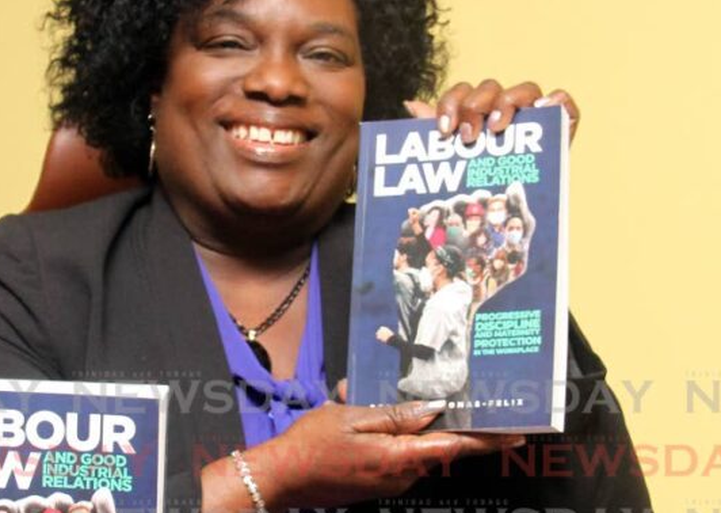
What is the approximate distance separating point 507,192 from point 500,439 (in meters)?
0.19

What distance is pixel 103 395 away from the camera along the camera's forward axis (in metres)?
0.86

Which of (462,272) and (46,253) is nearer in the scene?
(462,272)

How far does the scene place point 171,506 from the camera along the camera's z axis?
1.12 metres

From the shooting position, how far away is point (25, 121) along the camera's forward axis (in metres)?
2.36

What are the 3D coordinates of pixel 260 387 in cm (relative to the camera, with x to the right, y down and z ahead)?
(-9, 12, 135)

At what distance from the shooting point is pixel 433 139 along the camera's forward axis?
44.1 inches

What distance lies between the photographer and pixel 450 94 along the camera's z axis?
1.16m

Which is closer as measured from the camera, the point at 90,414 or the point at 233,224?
the point at 90,414

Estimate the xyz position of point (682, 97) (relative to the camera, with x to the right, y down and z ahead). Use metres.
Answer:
(0.41, -0.20, 1.92)

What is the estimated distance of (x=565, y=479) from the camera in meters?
1.29

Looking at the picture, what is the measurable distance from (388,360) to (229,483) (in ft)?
0.54

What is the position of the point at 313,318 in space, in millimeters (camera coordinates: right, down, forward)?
(-46, 61, 1443)

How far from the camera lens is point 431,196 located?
3.62 feet

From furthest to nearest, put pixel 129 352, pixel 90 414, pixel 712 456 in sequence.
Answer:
pixel 712 456 → pixel 129 352 → pixel 90 414

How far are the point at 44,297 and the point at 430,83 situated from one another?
0.55m

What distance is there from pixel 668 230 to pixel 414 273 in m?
0.91

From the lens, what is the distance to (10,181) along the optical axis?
92.9 inches

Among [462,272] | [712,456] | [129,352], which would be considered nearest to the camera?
[462,272]

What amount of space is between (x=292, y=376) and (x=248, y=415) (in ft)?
0.25

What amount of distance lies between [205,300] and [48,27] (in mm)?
595

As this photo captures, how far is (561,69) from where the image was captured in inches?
77.9

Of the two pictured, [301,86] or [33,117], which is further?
[33,117]
